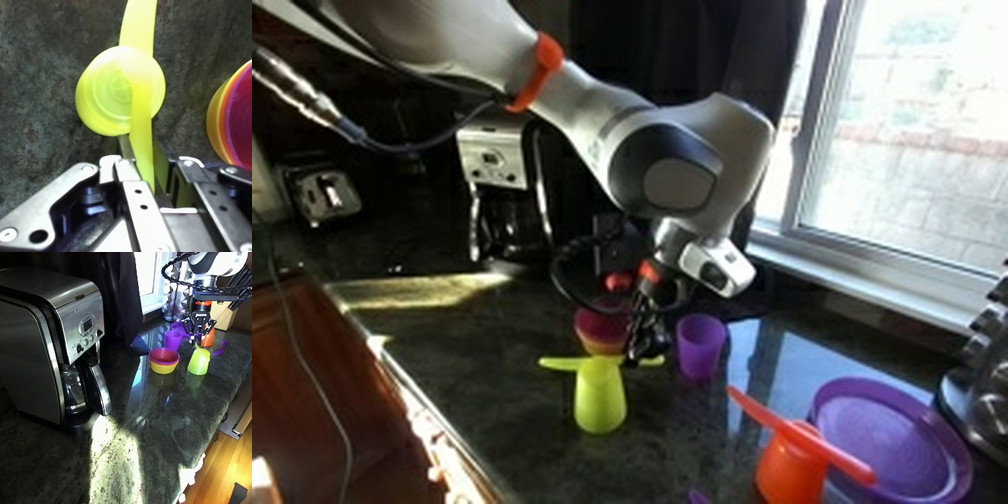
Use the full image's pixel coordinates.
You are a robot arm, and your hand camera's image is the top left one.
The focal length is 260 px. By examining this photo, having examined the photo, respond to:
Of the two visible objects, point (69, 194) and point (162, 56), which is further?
point (162, 56)

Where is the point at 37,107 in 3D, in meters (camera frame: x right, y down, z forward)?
(-0.088, -0.018, 0.245)

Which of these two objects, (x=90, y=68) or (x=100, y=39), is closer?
(x=90, y=68)

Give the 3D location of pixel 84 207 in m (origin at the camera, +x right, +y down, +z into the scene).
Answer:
(-0.020, 0.038, 0.119)

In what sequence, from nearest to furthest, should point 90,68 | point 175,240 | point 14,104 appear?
1. point 175,240
2. point 90,68
3. point 14,104

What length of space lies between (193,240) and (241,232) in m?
0.014

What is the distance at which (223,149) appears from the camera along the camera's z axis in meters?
0.225

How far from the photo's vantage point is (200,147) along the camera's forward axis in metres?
0.272

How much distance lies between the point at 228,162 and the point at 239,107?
0.062 meters

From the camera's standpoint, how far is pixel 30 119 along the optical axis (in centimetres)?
24.4

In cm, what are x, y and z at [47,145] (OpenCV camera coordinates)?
(-7.7, 1.9, 24.7)

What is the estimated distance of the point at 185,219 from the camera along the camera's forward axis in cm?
9.5

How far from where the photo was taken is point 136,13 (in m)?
0.173

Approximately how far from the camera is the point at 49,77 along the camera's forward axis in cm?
24.7

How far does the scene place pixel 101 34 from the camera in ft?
0.836

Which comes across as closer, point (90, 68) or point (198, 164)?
point (198, 164)

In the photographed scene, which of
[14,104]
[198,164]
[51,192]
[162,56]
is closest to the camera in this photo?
[51,192]

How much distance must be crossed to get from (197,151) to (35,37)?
19.8cm

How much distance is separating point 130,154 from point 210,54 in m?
0.178

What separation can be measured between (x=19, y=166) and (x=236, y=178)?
197 millimetres

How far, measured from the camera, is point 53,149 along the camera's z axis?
24.8 cm

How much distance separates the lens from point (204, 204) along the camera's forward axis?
95 mm

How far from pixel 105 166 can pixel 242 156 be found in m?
0.177
